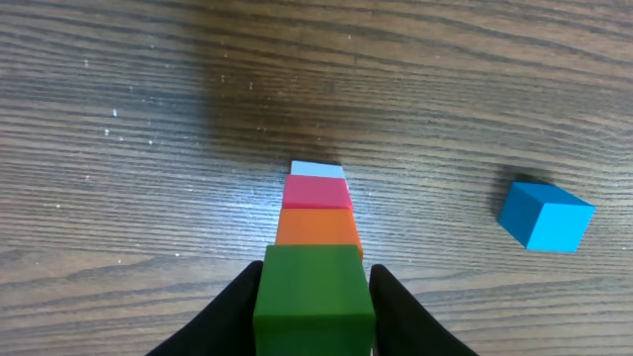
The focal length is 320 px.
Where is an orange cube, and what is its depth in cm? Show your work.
Location: (311, 226)
Endpoints: (279, 220), (357, 234)
Size in the image = √((357 − 279)² + (234 − 220)²) = 79 px
Physical size ≈ 2.6 cm
Distance from the camera = focal length × physical size / size in the image = 320 × 2.6 / 79 = 10.5 cm
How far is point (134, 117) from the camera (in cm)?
15.3
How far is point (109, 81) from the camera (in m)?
0.15
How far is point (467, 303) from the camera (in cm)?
20.3
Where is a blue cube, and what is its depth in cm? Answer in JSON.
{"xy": [546, 216], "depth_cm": 15.2}
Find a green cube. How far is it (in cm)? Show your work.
Location: (313, 317)
Endpoints: (256, 300), (371, 300)
Size in the image = 371 − 256 = 115 px
Physical size ≈ 2.7 cm
Distance from the camera = focal length × physical size / size in the image = 320 × 2.7 / 115 = 7.5 cm
